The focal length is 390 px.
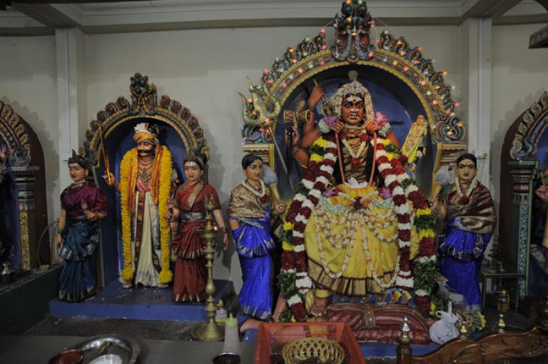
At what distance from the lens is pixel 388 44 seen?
4.58m

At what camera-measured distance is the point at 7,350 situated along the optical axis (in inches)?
83.4

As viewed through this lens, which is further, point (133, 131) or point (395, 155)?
point (133, 131)

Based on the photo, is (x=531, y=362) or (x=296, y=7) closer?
(x=531, y=362)

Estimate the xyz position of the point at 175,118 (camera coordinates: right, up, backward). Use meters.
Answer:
(-1.26, 0.81, -4.94)

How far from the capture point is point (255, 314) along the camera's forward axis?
424cm

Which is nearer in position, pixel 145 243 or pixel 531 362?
pixel 531 362

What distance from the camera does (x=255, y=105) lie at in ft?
14.9

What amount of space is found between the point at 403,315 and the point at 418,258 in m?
0.67

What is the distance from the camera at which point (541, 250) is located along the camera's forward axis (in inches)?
187

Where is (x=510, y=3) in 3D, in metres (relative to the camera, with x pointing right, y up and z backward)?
(2.92, 2.21, -4.80)

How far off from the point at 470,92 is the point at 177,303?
15.4ft

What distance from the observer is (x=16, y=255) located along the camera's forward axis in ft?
17.3

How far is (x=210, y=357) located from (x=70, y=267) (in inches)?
135

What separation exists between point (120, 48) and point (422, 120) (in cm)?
432

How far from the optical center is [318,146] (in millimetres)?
4613

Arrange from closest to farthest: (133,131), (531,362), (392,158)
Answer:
1. (531,362)
2. (392,158)
3. (133,131)

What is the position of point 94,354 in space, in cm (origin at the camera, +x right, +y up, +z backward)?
(-101, -97, -218)

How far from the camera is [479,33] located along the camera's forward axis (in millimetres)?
5207

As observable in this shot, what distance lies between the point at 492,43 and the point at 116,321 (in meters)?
6.12

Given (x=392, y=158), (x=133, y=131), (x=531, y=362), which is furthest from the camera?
(x=133, y=131)

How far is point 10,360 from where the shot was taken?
2025 mm

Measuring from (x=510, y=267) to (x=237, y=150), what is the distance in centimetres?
387
